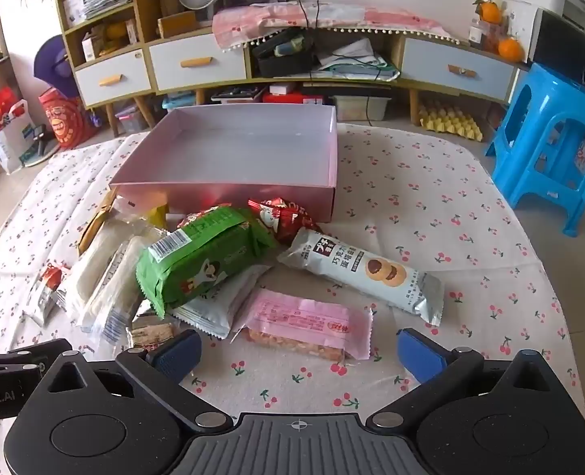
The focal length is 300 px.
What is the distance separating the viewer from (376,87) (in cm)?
97.9

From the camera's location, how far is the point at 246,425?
0.053m

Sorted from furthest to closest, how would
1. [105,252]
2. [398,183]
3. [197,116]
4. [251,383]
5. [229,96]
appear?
[229,96] > [197,116] > [398,183] > [105,252] > [251,383]

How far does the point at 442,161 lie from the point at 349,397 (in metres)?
0.345

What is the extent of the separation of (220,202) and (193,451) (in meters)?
0.272

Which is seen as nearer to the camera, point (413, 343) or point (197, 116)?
point (413, 343)

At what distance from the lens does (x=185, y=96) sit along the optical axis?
42.60 inches

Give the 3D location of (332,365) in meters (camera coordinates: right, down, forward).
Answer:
(0.029, 0.094, 0.207)

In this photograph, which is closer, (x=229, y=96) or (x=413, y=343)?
(x=413, y=343)

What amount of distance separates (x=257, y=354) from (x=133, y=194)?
220 millimetres

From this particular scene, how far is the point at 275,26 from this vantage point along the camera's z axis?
32.77 inches

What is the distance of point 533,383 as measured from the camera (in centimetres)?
5.9

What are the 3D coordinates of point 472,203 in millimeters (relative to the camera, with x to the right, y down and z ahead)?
(222, -46, 325)

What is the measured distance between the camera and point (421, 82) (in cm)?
93.1

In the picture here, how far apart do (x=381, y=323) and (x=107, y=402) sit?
8.37 inches

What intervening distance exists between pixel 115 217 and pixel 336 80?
0.932 meters

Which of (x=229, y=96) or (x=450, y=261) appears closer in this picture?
(x=450, y=261)

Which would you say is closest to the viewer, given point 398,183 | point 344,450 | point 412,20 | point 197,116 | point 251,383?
point 344,450

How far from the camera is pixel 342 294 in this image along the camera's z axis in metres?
0.250

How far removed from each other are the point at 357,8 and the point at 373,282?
104.0 cm

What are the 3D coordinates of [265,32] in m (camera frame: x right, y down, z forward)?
(-0.095, -0.695, 0.846)

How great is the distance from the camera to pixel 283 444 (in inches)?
1.86

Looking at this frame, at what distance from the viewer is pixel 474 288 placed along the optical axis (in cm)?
24.5
